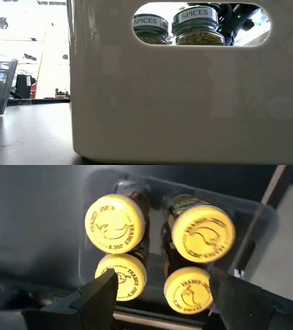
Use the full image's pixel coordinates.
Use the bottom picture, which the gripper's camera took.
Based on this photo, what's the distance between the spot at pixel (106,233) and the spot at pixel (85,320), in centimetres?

8.7 centimetres

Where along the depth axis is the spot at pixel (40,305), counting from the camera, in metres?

0.303 metres

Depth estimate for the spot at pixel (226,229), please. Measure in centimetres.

13.3 centimetres

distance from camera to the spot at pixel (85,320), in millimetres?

61 millimetres

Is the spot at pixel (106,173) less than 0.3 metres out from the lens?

Yes

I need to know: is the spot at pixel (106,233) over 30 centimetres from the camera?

No

